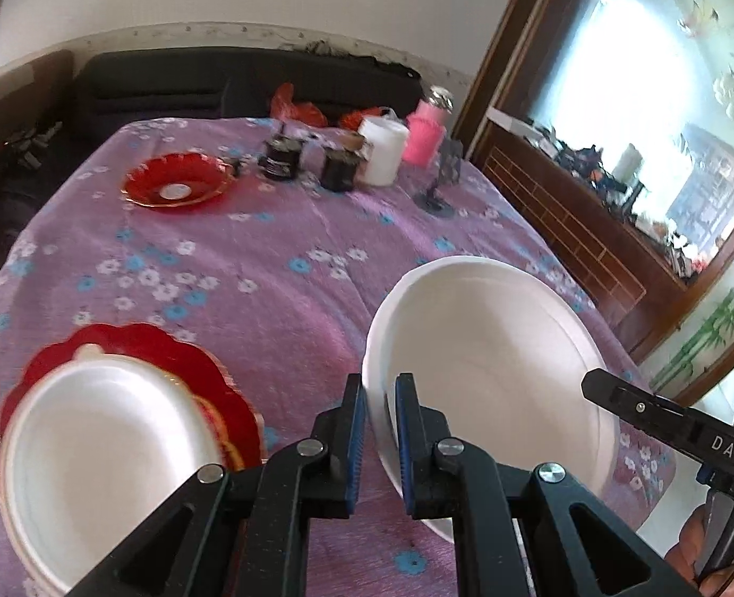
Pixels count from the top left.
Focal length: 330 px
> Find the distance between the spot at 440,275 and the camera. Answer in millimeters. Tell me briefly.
The z-distance from the camera to the spot at 440,275 is 163 mm.
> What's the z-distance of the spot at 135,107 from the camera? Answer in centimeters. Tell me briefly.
The distance from the camera to the spot at 135,107 is 99.5 cm.
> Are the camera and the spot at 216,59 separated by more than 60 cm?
Yes
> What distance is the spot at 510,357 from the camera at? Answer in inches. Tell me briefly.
Measured from the camera, the spot at 510,357 is 7.2 in away.
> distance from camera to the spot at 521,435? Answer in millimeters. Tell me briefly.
The camera sees the spot at 521,435 at a depth of 161 mm.
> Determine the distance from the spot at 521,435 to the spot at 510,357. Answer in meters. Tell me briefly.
The distance from the spot at 521,435 to the spot at 510,357 is 0.048 m.
